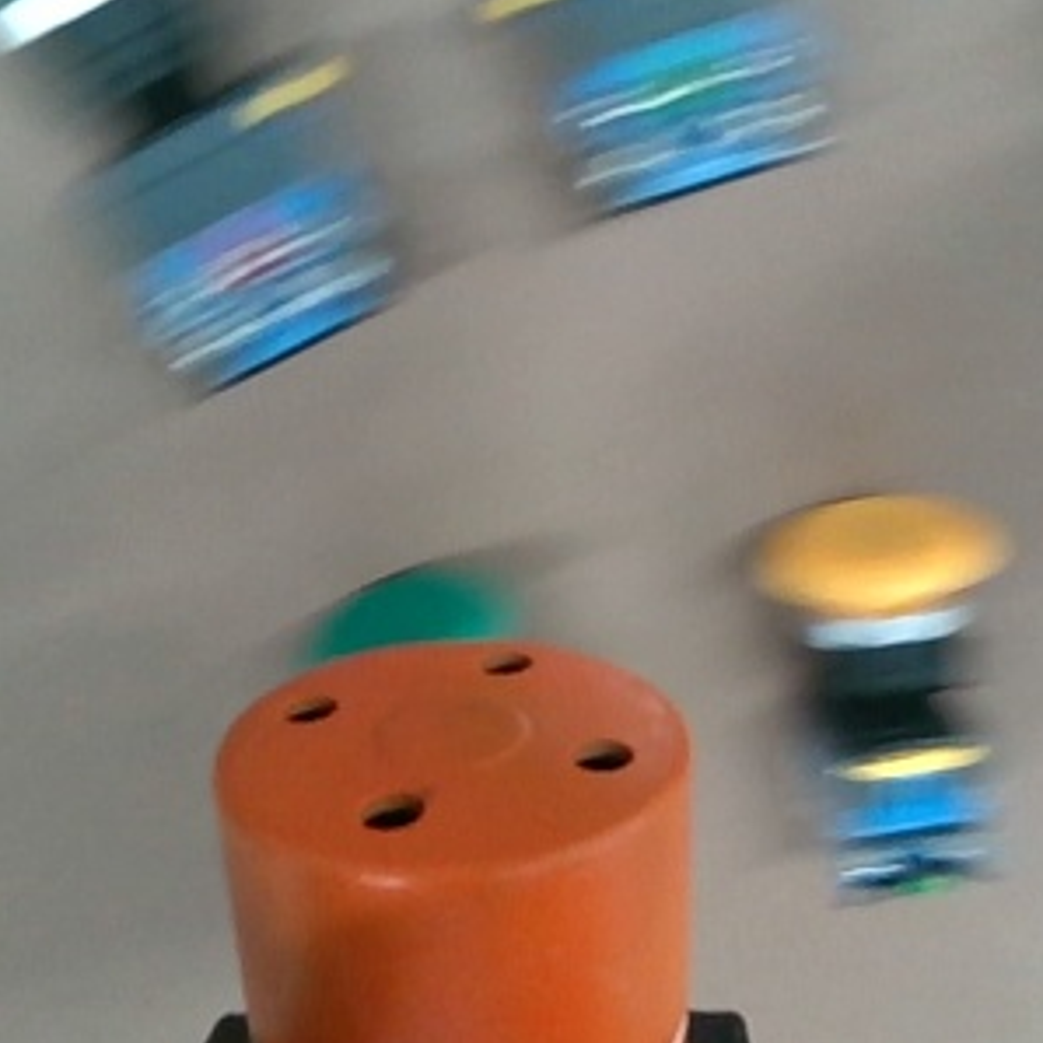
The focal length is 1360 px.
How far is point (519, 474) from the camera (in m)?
0.267
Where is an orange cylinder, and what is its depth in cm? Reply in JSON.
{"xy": [453, 817], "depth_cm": 11.5}
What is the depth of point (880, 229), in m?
0.255
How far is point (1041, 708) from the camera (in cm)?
30.5
